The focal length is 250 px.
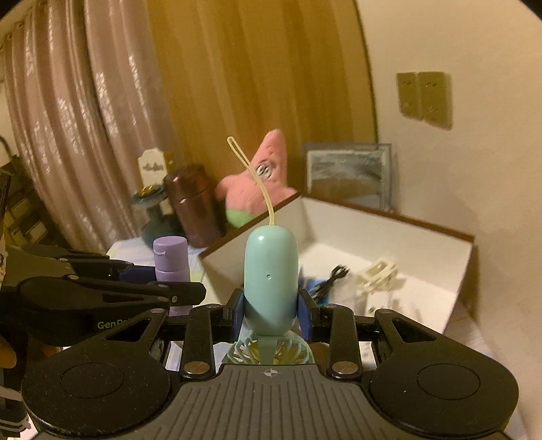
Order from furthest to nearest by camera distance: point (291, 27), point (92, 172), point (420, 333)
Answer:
point (92, 172), point (291, 27), point (420, 333)

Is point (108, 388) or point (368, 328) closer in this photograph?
point (108, 388)

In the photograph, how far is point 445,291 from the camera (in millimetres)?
340

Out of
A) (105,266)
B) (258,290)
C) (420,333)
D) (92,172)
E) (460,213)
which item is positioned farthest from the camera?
(92,172)

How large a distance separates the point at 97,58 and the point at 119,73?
222 mm

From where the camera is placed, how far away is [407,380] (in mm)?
48

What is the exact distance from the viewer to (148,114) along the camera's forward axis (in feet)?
4.130

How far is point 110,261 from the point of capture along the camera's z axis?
0.179 m

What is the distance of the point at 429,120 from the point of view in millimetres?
332

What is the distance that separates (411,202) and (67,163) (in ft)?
6.725

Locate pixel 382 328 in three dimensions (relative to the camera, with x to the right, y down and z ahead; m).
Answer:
(0.038, 0.031, 0.076)

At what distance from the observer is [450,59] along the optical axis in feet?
0.715

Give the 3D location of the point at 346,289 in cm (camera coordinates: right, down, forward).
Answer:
(10.7, 7.6, 34.0)

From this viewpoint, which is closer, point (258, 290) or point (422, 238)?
point (258, 290)

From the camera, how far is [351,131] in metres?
0.577

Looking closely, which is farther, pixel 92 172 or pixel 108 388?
pixel 92 172

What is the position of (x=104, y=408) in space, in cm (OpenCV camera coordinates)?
(-3.6, 3.7, 3.6)

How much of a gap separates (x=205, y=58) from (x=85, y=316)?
59.9 cm

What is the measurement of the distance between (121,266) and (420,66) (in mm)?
499

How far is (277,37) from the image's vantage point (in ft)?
1.489

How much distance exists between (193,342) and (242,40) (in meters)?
0.619

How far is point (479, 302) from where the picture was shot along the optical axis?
0.272 meters

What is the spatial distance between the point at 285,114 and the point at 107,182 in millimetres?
1439
